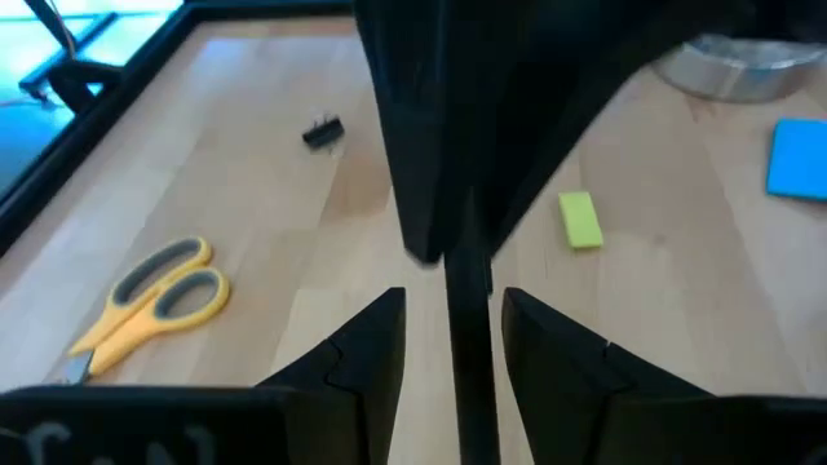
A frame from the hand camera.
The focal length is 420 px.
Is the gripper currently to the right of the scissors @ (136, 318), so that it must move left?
yes
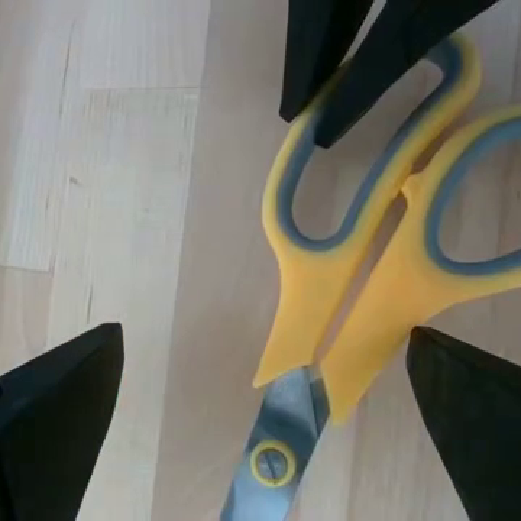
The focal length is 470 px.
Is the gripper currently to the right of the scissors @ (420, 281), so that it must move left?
no
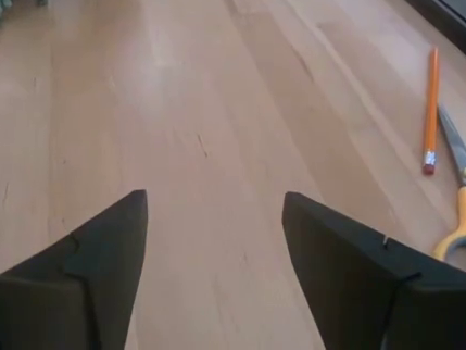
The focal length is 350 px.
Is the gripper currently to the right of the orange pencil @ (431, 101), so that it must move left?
no
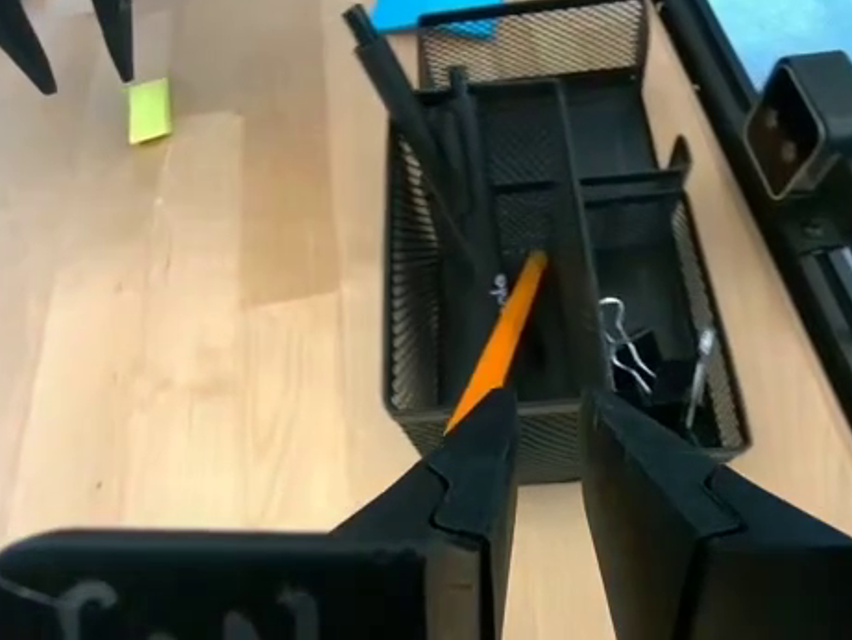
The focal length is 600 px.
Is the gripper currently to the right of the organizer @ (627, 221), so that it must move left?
no
